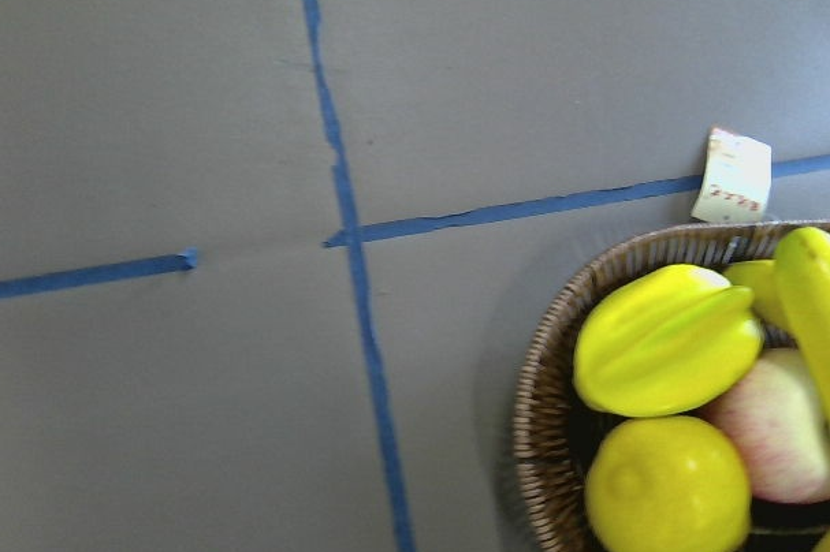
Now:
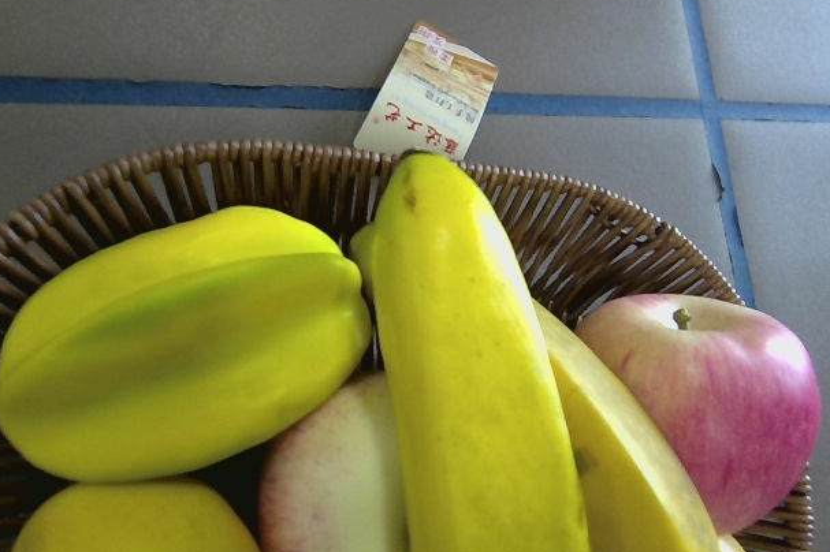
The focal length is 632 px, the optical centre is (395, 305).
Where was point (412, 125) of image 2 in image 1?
[728, 196]
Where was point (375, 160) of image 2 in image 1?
[737, 228]
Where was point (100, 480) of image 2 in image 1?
[653, 415]
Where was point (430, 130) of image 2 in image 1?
[740, 198]
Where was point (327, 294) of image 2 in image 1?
[742, 308]
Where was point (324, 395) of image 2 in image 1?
[750, 364]
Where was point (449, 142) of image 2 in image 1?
[753, 203]
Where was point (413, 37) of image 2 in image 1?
[712, 137]
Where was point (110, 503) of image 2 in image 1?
[664, 425]
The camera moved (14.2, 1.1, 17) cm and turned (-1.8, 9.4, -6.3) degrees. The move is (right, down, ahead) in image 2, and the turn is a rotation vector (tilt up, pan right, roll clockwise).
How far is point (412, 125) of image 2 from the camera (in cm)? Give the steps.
Match in image 1: (728, 196)
Lens distortion: small
Without the rotation = (728, 196) rotated by (1.8, -9.4, 6.3) degrees = (617, 213)
Shift in x = 617 - 412 = 205 px
Pixels from centre = 617 - 395 = 222 px
Depth = (focal length × move right - pixels from centre × move ahead) / shift = (632 × 14.2 - 222 × 17) / 205 = (8974.4 - 3774) / 205 = 5200.4 / 205 = 25.4 cm
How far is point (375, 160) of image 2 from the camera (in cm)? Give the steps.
Match in image 1: (737, 228)
Lens distortion: small
Without the rotation = (737, 228) rotated by (1.8, -9.4, 6.3) degrees = (621, 244)
Shift in x = 621 - 375 = 246 px
Pixels from centre = 621 - 395 = 226 px
Depth = (focal length × move right - pixels from centre × move ahead) / shift = (632 × 14.2 - 226 × 17) / 246 = (8974.4 - 3842) / 246 = 5132.4 / 246 = 20.9 cm
